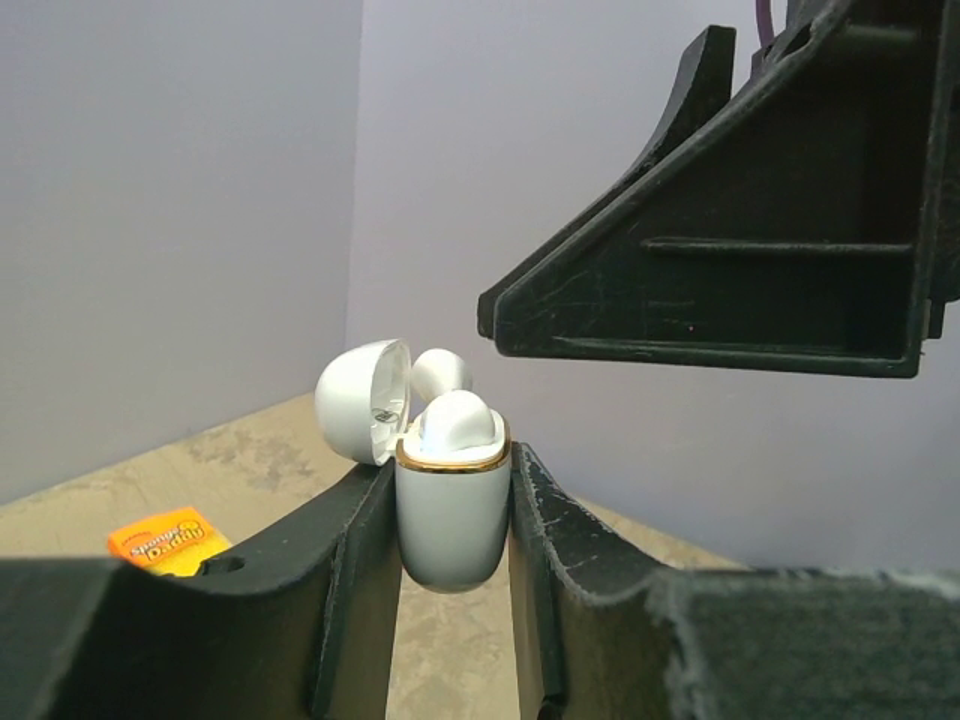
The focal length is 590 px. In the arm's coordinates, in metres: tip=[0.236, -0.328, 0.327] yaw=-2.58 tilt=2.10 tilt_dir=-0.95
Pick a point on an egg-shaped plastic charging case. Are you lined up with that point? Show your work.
Egg-shaped plastic charging case: at (452, 453)
Where the gripper would land if it went straight down: (457, 461)
Error right in the picture: about -0.002 m
Error up in the picture: about -0.033 m
Picture right, in the arm's axes = (cos(yaw), sin(yaw)) = (cos(-2.58), sin(-2.58)) = (-0.846, -0.533)
Picture up, in the arm's axes = (-sin(yaw), cos(yaw)) = (0.533, -0.846)
Move = error right * picture right + error up * picture up = -0.002 * (-0.846, -0.533) + (-0.033) * (0.533, -0.846) = (-0.016, 0.029) m
New position = tip + move = (0.236, -0.328) + (-0.016, 0.029) = (0.220, -0.299) m
Distance to move = sqrt((-0.016)^2 + 0.029^2) = 0.033 m
Lined up (within 0.02 m)? 0.033 >= 0.02, so no
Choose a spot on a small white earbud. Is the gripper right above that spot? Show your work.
Small white earbud: at (458, 419)
Where the gripper would land if it went straight down: (457, 461)
Error right in the picture: about -0.001 m
Error up in the picture: about -0.028 m, after correcting for the viewing angle (in raw pixels, the point is above the landing spot)
Picture right, in the arm's axes = (cos(yaw), sin(yaw)) = (cos(-2.58), sin(-2.58)) = (-0.846, -0.533)
Picture up, in the arm's axes = (-sin(yaw), cos(yaw)) = (0.533, -0.846)
Move = error right * picture right + error up * picture up = -0.001 * (-0.846, -0.533) + (-0.028) * (0.533, -0.846) = (-0.014, 0.024) m
New position = tip + move = (0.236, -0.328) + (-0.014, 0.024) = (0.222, -0.304) m
Distance to move = sqrt((-0.014)^2 + 0.024^2) = 0.028 m
Lined up (within 0.02 m)? 0.028 >= 0.02, so no
